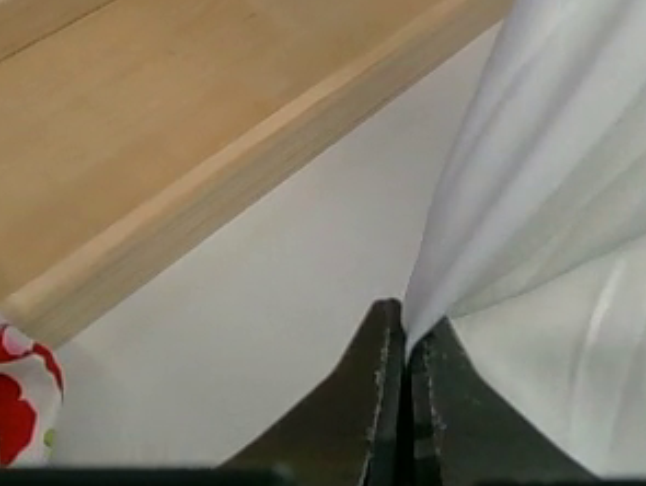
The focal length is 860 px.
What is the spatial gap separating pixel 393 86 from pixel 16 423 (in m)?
0.350

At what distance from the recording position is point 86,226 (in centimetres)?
56.5

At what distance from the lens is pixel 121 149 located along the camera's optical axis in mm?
601

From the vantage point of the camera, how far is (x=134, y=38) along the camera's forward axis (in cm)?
66.2

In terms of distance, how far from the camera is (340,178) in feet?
1.950

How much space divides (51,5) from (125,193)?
174 millimetres

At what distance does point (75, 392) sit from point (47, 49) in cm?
27.9

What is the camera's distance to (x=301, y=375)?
20.21 inches

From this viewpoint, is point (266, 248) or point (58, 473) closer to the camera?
point (58, 473)

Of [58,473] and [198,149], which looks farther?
[198,149]

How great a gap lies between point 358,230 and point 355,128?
0.294ft

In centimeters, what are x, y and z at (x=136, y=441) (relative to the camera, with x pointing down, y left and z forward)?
(11.0, 10.2, 49.2)

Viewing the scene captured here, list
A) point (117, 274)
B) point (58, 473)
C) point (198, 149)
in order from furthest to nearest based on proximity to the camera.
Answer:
point (198, 149) → point (117, 274) → point (58, 473)

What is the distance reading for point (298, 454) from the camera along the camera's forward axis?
0.084m

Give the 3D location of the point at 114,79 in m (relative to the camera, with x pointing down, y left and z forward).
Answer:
(-0.119, 0.149, 0.637)

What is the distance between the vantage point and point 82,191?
1.905 feet

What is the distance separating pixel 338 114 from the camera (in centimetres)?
59.3

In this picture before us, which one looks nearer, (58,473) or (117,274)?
(58,473)

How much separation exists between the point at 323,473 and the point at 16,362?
0.350 m

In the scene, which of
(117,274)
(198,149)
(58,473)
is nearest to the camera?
(58,473)

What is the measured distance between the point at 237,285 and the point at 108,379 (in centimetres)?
9.4

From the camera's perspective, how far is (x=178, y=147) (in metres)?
0.603

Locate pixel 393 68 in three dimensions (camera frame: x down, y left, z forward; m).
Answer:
(-0.125, -0.051, 0.608)
